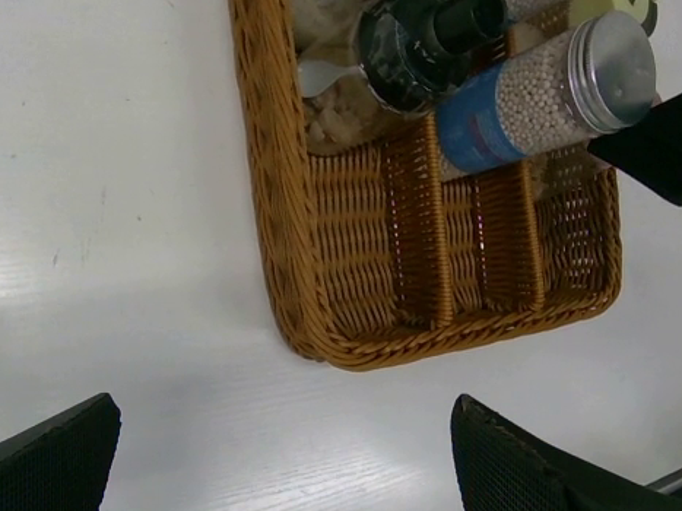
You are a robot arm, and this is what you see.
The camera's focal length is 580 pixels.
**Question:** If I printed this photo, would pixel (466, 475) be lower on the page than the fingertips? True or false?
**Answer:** True.

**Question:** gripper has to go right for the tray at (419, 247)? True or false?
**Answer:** True.

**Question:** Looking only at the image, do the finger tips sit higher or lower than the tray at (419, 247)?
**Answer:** Lower.

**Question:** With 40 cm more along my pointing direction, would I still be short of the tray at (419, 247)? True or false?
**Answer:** False.

